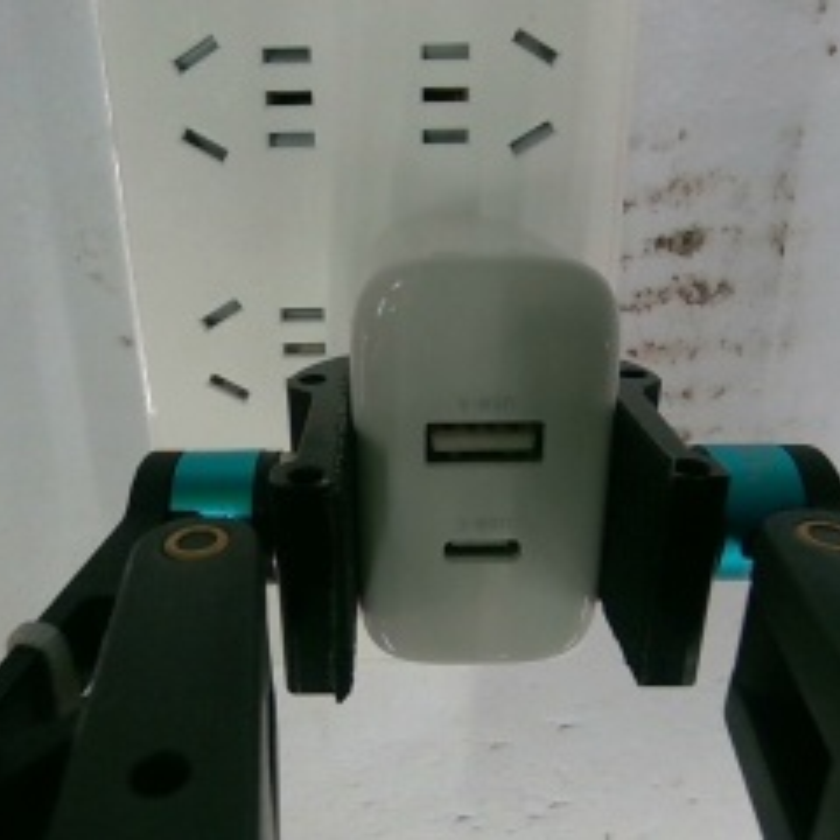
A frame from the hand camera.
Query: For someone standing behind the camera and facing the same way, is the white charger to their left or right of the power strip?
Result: right
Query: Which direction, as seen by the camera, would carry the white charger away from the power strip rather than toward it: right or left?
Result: right
